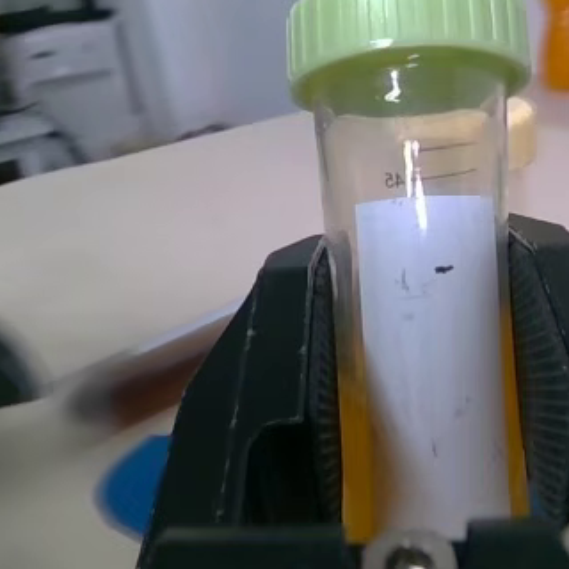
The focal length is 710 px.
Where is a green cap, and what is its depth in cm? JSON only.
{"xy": [415, 6], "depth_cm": 8.0}
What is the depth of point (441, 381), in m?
0.085
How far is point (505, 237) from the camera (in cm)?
9.2
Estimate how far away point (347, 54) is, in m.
0.081
